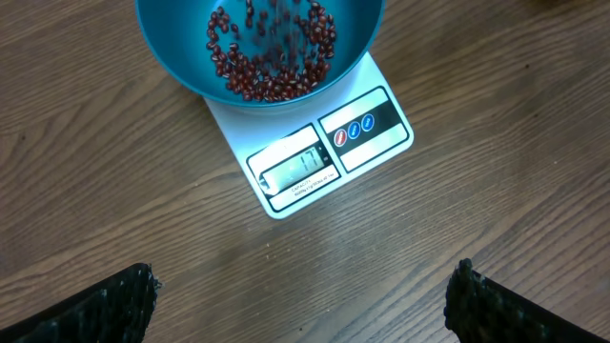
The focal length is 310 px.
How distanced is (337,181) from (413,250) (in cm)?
9.5

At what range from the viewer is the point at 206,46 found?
0.853 feet

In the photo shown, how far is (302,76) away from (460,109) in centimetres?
16.1

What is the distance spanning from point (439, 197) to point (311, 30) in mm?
192

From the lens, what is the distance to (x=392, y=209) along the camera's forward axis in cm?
28.9

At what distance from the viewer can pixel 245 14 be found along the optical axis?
269 millimetres

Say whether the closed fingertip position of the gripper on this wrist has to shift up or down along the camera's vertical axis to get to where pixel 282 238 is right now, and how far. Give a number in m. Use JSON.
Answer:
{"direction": "down", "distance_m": 0.027}

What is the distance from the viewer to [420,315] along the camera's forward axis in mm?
279

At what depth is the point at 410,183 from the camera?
11.51 inches

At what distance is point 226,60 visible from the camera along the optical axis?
258 mm

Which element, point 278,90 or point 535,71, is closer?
point 278,90

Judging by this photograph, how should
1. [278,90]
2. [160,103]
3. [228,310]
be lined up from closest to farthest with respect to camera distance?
[278,90], [228,310], [160,103]

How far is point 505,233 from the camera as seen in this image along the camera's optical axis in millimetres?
288

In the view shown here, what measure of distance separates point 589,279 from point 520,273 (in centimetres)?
6.3

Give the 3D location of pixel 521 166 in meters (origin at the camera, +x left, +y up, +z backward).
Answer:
(-0.207, 0.006, -0.295)

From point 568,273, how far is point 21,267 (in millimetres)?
505

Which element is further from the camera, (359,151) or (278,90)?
(359,151)

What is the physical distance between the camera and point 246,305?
10.97 inches

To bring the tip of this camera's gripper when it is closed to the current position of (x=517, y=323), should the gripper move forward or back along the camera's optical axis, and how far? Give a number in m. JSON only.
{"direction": "back", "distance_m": 0.028}

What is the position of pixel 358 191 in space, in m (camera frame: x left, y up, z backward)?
(-0.049, -0.018, -0.291)

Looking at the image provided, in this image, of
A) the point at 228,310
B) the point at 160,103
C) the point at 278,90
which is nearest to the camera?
the point at 278,90

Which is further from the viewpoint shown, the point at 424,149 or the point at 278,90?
the point at 424,149

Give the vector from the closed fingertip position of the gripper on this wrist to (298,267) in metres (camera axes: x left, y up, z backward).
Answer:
(0.007, -0.053, -0.188)

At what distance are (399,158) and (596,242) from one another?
0.199 metres

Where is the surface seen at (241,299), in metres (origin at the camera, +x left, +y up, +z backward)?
(0.059, -0.115, -0.279)

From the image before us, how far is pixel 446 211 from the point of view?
289mm

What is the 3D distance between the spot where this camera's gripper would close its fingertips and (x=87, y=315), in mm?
55
